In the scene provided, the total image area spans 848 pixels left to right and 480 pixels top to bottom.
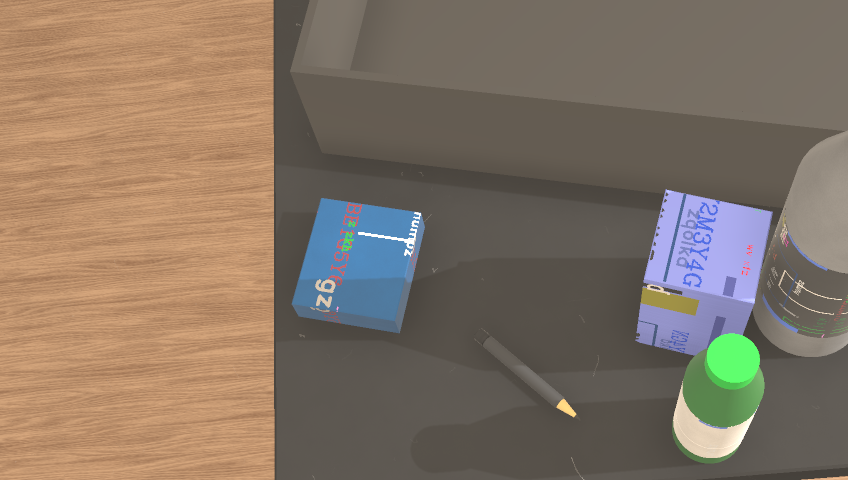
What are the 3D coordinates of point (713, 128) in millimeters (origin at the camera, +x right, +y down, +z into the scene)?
(196, -75, 810)

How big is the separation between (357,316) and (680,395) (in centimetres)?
24.1

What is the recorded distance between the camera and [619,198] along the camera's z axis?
912mm

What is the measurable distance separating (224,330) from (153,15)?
58.4 centimetres

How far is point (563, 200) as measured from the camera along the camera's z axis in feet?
3.009

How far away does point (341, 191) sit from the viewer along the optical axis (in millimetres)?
942

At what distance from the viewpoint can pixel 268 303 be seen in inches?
68.65

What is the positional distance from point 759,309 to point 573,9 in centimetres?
30.0

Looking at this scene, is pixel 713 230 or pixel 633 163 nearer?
pixel 713 230

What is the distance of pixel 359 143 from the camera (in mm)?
931

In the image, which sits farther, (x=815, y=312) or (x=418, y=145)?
(x=418, y=145)

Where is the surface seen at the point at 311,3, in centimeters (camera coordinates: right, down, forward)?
(-8.2, -17.2, 87.3)

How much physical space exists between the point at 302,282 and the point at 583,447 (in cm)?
23.5

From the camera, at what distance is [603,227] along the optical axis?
90.4 centimetres

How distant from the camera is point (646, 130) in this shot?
2.722 feet

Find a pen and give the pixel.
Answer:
[524, 372]

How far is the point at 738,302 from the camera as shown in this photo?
2.453ft

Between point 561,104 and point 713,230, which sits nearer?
point 713,230
